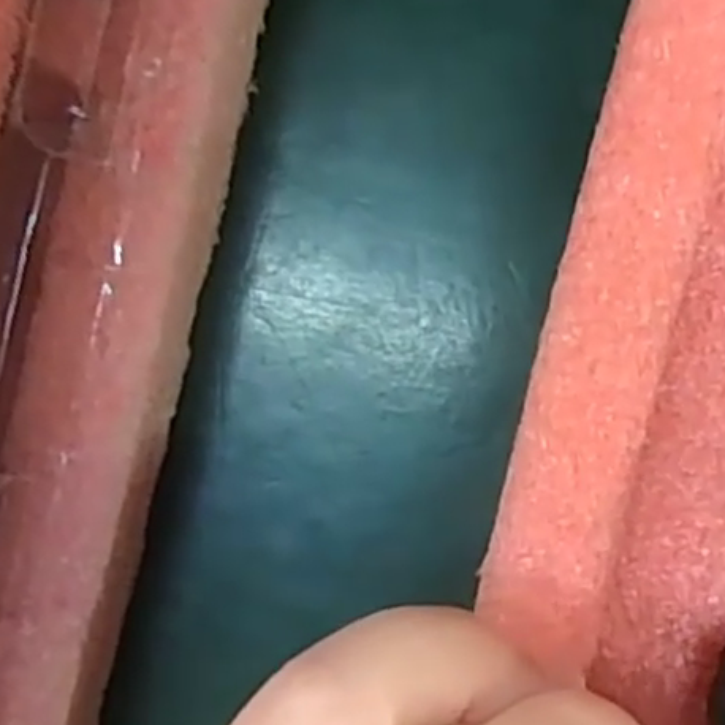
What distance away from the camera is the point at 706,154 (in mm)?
150

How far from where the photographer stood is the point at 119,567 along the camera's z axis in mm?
181

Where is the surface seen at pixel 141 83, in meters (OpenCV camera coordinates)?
(-0.033, -0.043, 0.166)

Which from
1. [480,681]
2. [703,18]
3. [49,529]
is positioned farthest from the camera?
[49,529]

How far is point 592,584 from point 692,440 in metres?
0.031

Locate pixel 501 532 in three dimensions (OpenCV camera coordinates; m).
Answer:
(0.021, 0.026, 0.157)

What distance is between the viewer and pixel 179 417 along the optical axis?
0.621 feet

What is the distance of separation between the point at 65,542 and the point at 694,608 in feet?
0.337

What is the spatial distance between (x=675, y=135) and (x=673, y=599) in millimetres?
75

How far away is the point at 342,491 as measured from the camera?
0.634ft

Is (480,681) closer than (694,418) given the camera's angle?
Yes

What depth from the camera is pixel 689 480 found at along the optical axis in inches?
6.59

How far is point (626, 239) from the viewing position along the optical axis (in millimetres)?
151

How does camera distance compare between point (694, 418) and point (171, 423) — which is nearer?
point (694, 418)

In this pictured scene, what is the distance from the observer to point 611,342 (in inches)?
5.95

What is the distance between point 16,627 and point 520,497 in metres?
0.083

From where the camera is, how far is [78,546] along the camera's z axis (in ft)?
0.568

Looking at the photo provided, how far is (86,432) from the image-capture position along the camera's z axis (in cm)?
17.1

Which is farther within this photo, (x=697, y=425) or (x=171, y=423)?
(x=171, y=423)

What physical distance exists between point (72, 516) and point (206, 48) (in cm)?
7.7

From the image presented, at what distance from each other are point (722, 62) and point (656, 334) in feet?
0.132

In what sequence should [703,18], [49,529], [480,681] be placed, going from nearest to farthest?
[480,681] < [703,18] < [49,529]

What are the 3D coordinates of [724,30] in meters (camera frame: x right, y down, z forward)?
(0.052, -0.048, 0.148)
